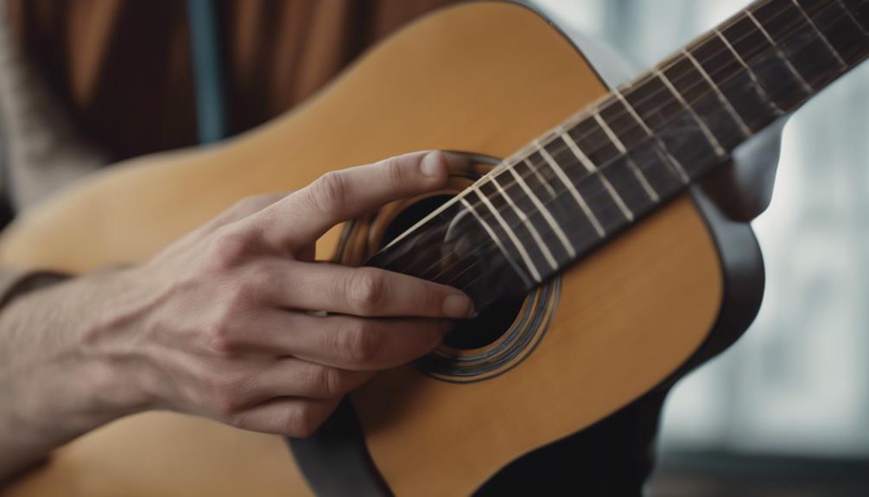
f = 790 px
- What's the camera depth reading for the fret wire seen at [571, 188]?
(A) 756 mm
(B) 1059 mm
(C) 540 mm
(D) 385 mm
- (D) 385 mm
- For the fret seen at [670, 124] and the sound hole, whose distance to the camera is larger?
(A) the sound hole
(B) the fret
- (A) the sound hole
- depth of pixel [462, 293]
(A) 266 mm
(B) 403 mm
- (B) 403 mm
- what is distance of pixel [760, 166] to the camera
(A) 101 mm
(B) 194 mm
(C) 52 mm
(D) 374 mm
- (D) 374 mm
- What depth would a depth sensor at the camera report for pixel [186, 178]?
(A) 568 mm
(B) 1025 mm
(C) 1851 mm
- (A) 568 mm
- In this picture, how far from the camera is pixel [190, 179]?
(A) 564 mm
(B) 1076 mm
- (A) 564 mm
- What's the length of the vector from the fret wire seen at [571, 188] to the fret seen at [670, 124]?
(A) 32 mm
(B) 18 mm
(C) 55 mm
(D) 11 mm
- (C) 55 mm
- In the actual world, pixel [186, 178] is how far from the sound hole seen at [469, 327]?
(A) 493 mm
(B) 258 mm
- (B) 258 mm
